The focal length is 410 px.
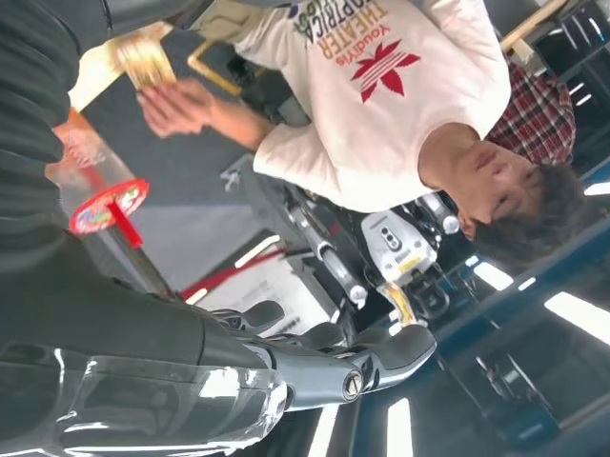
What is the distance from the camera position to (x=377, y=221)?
6.645 ft

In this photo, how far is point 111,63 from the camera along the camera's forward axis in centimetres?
57.3

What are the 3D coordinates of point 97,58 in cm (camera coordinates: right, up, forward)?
(-26.9, 22.2, 55.6)

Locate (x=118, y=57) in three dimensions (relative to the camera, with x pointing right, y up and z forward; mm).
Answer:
(-250, 231, 571)

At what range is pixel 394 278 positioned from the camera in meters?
1.966

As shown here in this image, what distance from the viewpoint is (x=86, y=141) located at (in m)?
0.471

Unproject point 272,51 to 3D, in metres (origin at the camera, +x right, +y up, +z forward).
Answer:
(-0.074, 0.411, 0.963)

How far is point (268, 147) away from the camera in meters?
0.959

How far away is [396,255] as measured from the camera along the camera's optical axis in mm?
1989

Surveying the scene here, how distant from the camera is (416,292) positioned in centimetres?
203.3

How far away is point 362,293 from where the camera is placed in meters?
2.035

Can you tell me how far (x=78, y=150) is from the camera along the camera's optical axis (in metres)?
0.464
